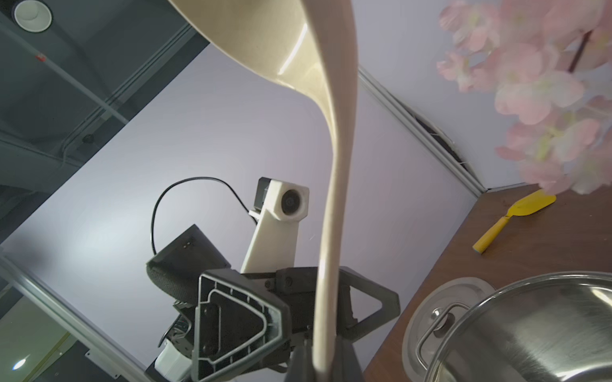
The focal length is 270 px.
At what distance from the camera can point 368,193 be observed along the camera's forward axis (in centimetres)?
88.1

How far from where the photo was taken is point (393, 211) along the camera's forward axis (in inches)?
34.72

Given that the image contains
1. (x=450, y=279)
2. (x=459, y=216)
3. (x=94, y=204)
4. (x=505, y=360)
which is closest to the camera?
(x=505, y=360)

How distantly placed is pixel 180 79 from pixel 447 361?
0.93 m

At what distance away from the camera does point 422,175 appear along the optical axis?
2.985 feet

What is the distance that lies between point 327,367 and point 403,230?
0.87m

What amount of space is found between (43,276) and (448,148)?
1.27 m

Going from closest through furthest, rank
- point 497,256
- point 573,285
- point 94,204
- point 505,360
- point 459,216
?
point 573,285 < point 505,360 < point 497,256 < point 94,204 < point 459,216

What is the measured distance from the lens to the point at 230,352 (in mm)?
155

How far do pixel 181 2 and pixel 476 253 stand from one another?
77.3 cm

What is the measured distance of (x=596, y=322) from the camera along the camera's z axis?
0.867ft

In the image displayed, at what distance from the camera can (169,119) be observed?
0.83 m

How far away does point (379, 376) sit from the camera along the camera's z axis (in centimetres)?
68.7

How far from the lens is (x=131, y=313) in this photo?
74.8 cm

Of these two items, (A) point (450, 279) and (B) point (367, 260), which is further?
(B) point (367, 260)

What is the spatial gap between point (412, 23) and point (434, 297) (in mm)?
675

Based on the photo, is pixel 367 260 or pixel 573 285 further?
pixel 367 260

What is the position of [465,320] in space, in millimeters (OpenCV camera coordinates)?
(202, 153, 326)

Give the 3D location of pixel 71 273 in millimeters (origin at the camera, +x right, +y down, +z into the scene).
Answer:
(-654, 217, 745)

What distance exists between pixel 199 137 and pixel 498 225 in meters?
0.85

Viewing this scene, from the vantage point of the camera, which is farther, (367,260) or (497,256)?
(367,260)

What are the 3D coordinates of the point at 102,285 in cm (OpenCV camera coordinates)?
(-57.1, 25.1, 74.9)

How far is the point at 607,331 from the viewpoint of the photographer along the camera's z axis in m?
0.26
